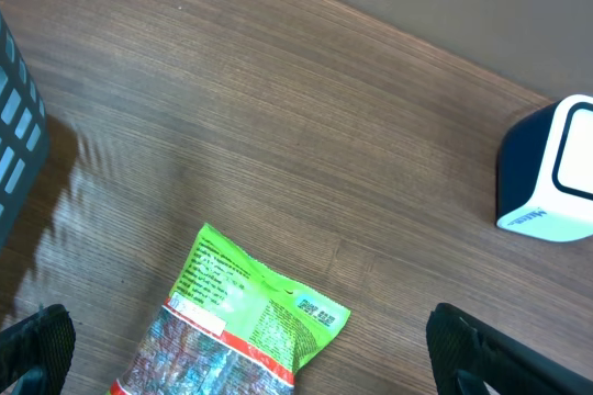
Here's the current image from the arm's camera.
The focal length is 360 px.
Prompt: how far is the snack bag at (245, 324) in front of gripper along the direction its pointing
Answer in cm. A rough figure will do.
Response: Close to 13cm.

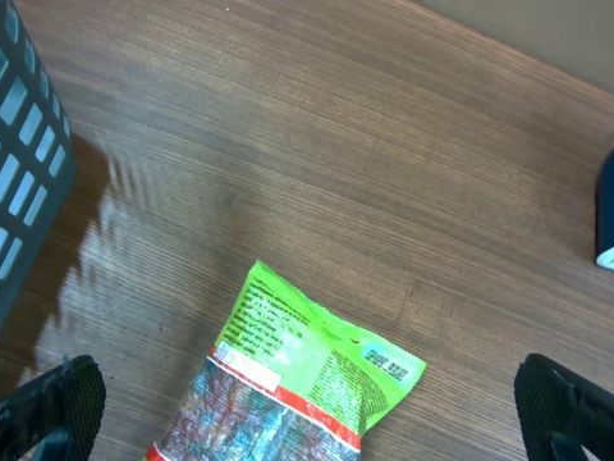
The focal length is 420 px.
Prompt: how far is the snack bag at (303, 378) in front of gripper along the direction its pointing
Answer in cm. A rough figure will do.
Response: Close to 13cm.

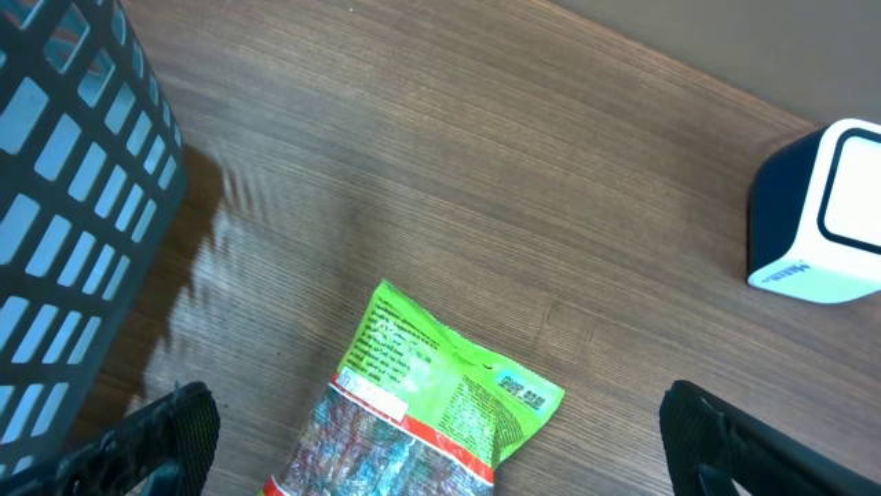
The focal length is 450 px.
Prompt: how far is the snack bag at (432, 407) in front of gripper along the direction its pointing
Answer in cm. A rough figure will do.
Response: Close to 13cm.

